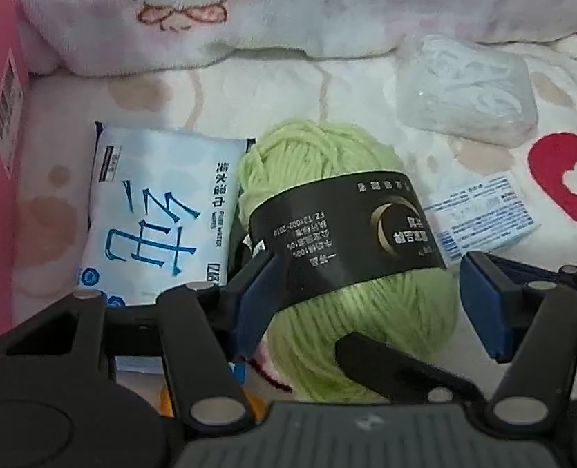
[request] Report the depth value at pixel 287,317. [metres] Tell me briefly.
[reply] Close to 0.192 meters.
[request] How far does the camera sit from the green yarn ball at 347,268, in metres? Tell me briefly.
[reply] Roughly 0.186 meters from the viewpoint.
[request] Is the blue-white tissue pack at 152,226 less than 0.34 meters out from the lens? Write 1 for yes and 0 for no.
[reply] 1
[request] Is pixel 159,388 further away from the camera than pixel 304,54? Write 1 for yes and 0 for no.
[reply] 0
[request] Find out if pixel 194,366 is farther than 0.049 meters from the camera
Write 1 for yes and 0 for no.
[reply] 1
